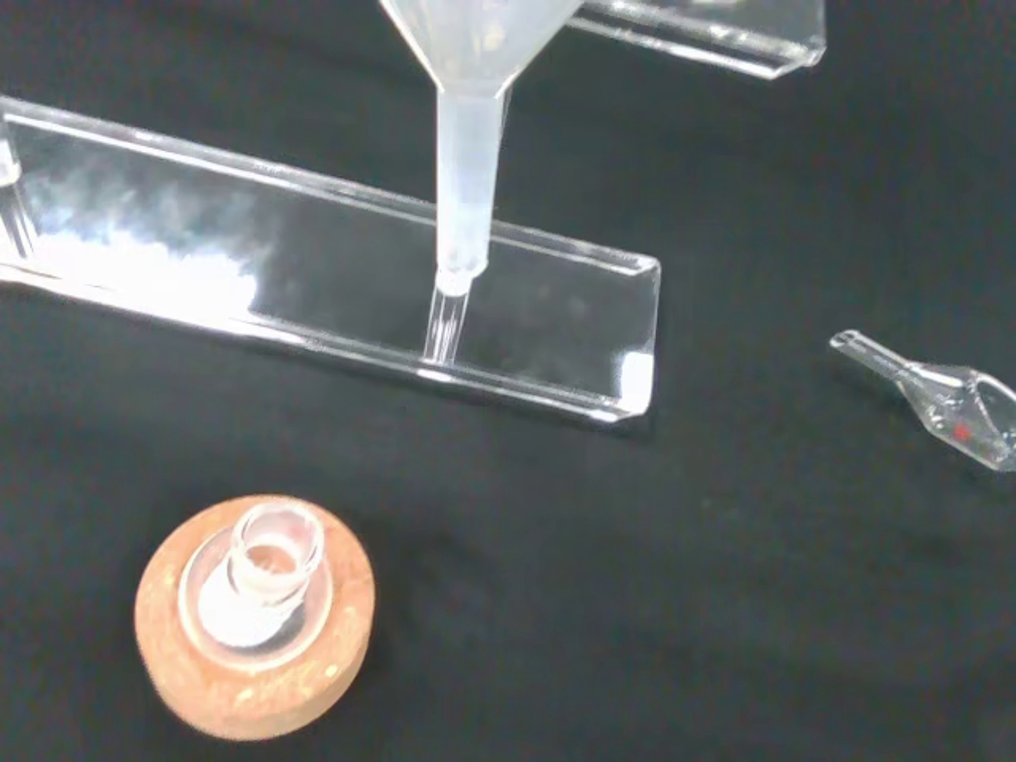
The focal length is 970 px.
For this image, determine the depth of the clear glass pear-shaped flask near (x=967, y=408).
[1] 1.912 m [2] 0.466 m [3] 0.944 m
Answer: [2]
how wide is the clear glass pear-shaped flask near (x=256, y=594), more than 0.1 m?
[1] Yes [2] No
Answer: [2]
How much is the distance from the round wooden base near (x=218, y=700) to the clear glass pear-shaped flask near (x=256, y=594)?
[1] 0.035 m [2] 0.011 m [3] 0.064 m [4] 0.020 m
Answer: [1]
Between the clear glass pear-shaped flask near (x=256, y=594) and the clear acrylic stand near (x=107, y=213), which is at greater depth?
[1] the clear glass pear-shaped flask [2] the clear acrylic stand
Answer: [2]
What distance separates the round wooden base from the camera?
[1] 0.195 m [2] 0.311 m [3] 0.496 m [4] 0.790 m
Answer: [2]
